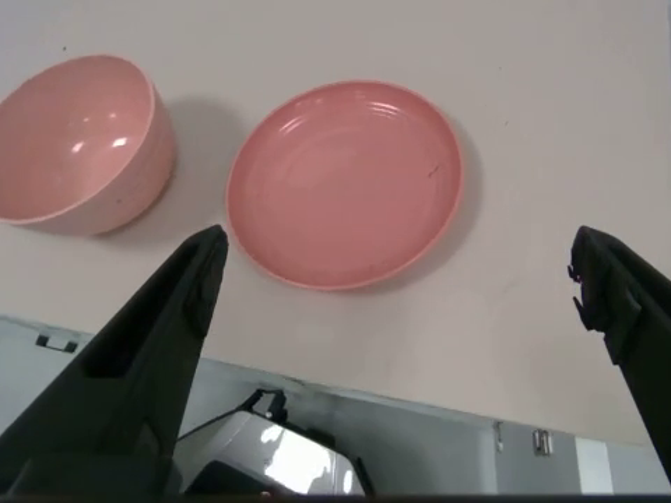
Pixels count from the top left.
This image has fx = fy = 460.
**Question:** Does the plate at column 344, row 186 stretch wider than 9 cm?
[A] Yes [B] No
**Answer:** [A]

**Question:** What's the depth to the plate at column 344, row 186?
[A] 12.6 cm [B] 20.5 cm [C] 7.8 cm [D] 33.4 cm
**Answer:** [D]

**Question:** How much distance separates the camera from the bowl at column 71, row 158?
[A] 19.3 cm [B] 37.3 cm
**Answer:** [B]

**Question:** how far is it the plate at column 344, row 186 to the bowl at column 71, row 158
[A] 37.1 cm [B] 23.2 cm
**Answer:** [B]

